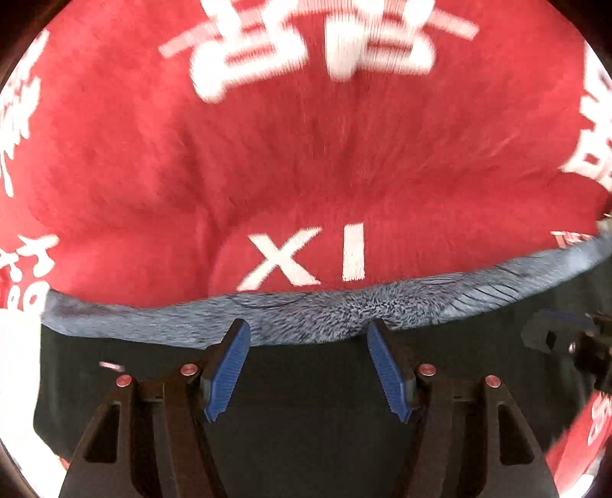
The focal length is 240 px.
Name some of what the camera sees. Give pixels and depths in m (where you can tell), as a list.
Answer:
- fuzzy blue-grey waistband (344, 310): 0.123 m
- dark pants (306, 433)

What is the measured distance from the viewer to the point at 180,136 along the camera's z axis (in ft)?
0.38

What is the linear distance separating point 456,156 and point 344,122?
9.3 cm

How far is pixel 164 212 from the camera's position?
0.559ft

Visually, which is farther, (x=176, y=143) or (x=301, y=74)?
(x=176, y=143)

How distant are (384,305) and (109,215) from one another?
240 millimetres

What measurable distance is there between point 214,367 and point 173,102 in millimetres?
140

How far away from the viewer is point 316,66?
0.295 ft

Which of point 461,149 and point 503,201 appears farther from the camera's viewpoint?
point 503,201

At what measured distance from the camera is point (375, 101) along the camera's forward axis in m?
0.11

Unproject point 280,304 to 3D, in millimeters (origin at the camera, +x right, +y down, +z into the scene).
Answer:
(-15, 24, 130)

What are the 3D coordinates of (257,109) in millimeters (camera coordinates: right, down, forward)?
(-28, -84, 109)

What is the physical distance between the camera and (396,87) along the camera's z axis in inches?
3.91

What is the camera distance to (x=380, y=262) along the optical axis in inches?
6.45

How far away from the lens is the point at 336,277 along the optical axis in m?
0.16

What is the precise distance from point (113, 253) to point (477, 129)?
0.33 meters

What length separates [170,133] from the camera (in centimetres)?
11.3

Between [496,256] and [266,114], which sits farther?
[496,256]
